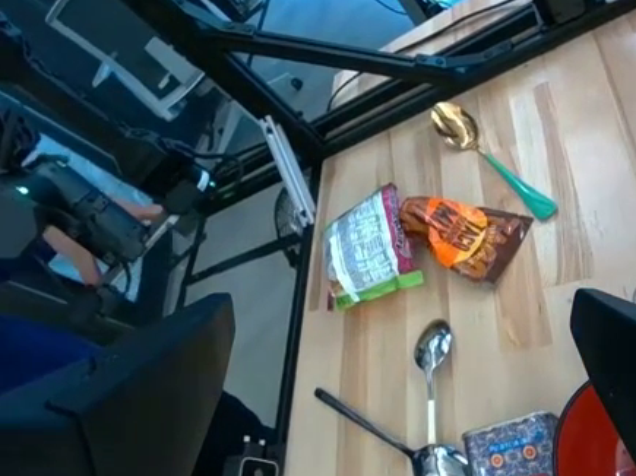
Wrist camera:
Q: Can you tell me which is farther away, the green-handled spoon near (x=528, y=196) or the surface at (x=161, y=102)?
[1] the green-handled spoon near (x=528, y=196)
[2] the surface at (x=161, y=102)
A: 2
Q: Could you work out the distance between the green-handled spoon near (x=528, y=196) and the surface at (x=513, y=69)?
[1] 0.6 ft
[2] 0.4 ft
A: 1
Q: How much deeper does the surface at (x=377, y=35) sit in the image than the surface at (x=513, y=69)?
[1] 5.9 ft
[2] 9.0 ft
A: 1
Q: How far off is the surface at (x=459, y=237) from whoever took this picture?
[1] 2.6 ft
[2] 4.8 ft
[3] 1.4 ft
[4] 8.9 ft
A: 3
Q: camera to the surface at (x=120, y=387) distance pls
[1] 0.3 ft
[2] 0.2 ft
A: 2
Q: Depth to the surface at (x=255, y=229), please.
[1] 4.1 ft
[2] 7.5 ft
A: 2
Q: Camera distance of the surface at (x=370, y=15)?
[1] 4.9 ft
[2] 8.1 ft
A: 2
